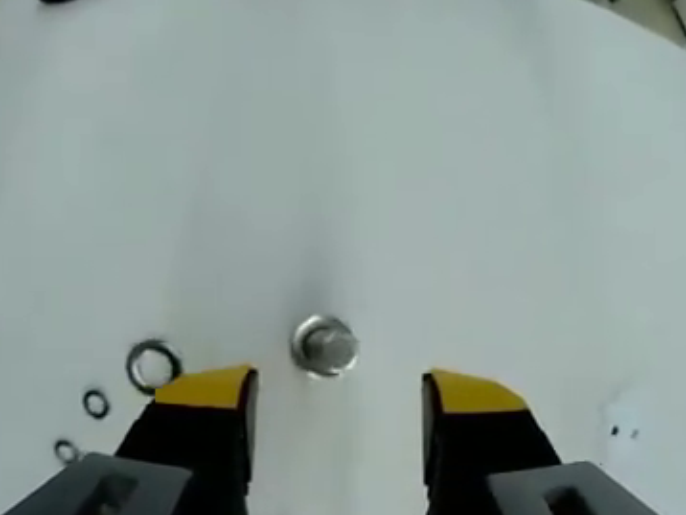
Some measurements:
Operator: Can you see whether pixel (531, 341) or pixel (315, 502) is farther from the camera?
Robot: pixel (531, 341)
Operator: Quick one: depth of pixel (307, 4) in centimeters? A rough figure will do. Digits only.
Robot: 28
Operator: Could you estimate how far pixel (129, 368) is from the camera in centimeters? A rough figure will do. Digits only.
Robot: 21
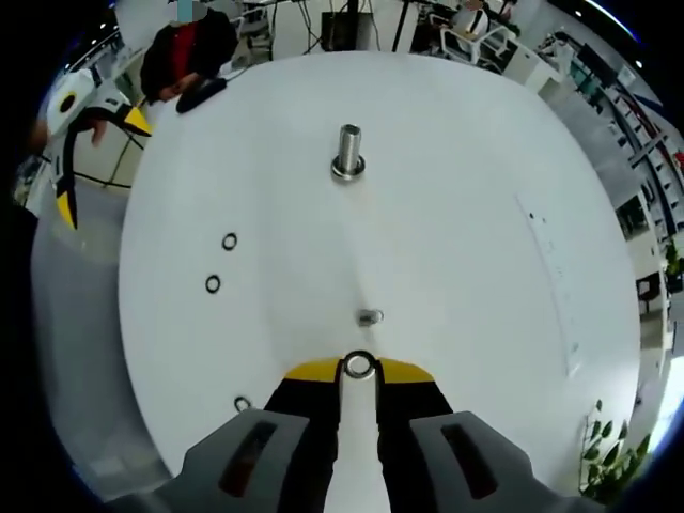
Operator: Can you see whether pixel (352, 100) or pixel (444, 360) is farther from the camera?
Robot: pixel (352, 100)
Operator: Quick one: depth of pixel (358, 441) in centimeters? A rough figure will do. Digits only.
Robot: 16
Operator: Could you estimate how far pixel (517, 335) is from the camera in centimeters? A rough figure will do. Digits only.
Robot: 20
